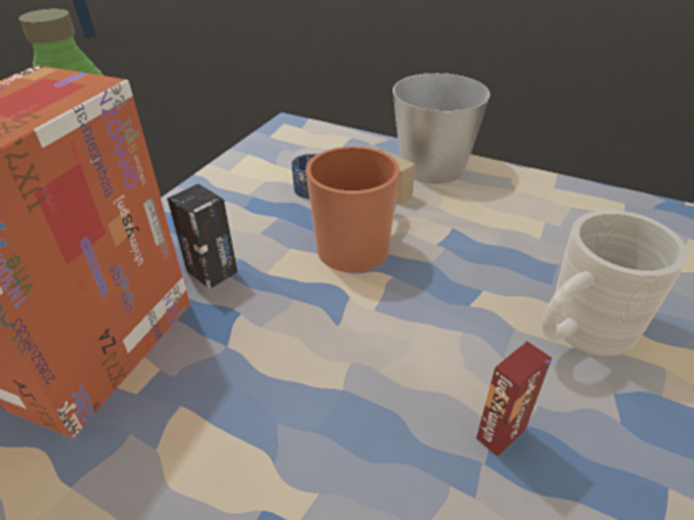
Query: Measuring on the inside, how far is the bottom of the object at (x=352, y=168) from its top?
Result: ~8 centimeters
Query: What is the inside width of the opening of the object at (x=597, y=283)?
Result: ~6 centimeters
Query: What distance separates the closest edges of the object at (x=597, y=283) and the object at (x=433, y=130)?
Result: ~17 centimeters
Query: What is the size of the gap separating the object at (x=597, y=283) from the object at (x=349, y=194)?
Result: ~13 centimeters
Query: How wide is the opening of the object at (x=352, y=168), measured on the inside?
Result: ~7 centimeters
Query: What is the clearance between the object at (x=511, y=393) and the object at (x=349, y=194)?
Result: ~16 centimeters
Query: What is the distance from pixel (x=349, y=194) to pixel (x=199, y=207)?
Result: ~11 centimeters
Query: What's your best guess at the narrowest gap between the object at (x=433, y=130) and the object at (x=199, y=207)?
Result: ~21 centimeters
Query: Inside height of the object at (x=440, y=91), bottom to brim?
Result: ~8 centimeters
